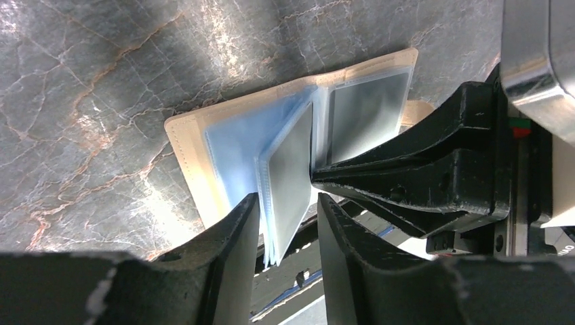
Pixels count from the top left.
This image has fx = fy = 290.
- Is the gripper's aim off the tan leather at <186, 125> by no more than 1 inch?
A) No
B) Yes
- A) No
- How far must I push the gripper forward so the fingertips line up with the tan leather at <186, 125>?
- 2.5 centimetres
